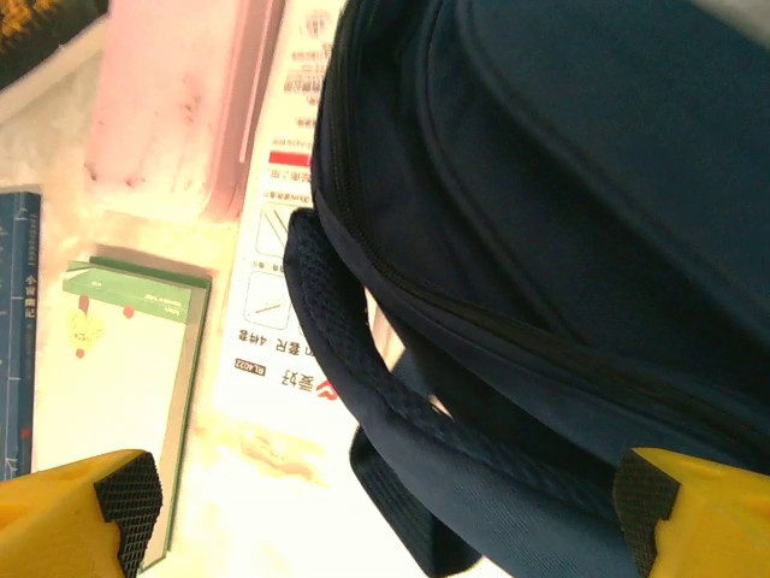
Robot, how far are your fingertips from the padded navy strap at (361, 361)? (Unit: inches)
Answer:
1.8 inches
